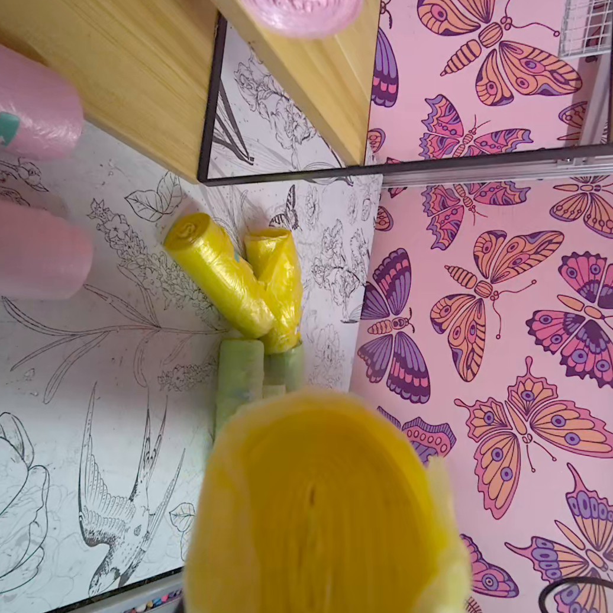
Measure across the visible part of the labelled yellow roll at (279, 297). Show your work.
Actual span ~ 14.0 cm
Opposite edges: (267, 229), (289, 349)
Apparent span = sqrt((289 - 267)**2 + (349 - 229)**2) = 122 px
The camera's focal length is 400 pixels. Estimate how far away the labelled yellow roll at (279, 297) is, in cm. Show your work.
Depth = focal length * actual span / apparent span = 400 * 14.0 / 122 = 45.9 cm
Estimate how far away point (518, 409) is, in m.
0.740
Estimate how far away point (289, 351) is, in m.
0.509
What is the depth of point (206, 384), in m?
0.433
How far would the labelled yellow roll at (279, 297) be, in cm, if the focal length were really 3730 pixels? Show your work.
Depth = focal length * actual span / apparent span = 3730 * 14.0 / 122 = 428.0 cm
